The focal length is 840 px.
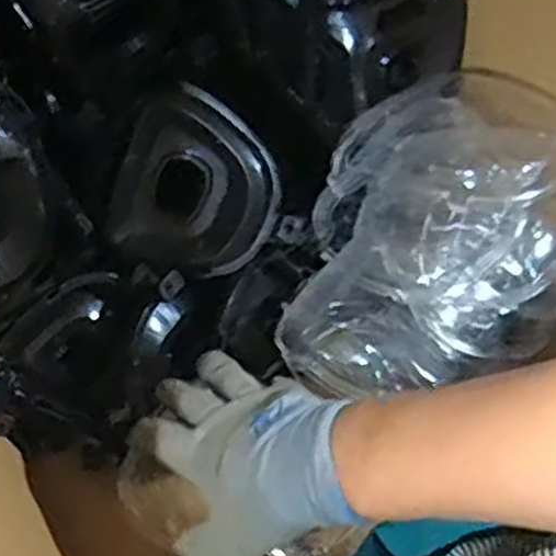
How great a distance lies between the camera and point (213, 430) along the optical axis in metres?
0.506

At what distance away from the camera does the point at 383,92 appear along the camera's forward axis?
0.582 meters

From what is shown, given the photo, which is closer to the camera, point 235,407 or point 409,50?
point 235,407

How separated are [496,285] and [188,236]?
0.659ft

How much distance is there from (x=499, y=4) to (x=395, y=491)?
34.7cm

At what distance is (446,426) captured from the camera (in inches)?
16.25

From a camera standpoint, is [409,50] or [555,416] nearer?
[555,416]

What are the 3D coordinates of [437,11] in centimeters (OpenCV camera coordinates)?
(10.6, -18.0, 59.3)

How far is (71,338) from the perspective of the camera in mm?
610

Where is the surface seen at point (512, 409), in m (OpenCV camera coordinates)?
(0.107, 0.061, 0.399)

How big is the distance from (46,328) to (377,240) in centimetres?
24.7

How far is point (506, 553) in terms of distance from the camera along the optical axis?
0.460 metres

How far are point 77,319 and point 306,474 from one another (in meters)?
0.244

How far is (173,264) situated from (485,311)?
0.206m

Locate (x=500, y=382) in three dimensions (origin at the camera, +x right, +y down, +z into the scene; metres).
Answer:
(0.104, 0.050, 0.409)

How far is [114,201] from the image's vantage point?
22.33 inches

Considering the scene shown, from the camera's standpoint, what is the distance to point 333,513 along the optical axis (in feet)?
1.430

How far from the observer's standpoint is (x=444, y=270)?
533 millimetres

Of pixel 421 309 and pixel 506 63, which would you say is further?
pixel 506 63

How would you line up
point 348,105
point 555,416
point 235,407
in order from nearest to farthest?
point 555,416 < point 235,407 < point 348,105

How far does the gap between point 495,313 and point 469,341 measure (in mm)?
25

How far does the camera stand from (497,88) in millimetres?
586

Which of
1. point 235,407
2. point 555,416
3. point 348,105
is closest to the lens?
point 555,416
